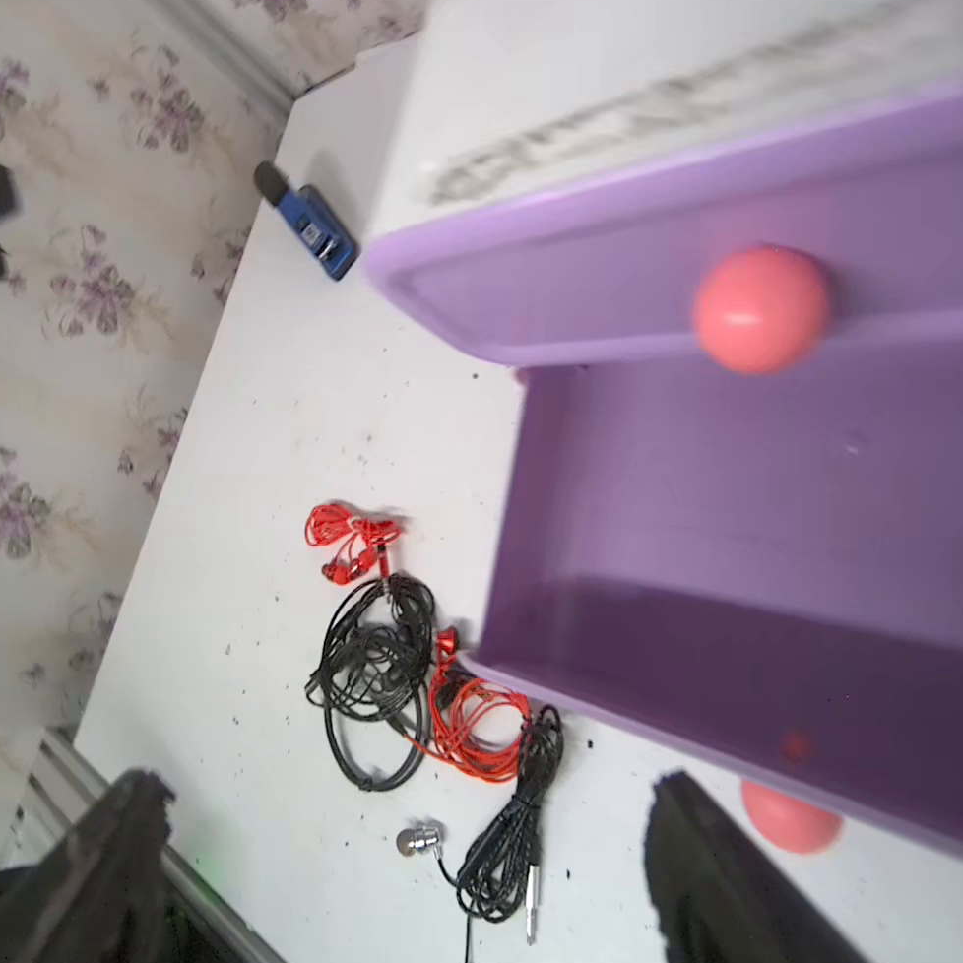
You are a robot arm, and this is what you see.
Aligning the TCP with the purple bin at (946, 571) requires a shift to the right.
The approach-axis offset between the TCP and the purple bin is 9.0 centimeters.
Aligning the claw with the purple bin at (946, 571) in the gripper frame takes 15.6 centimeters right and 2.9 centimeters down.
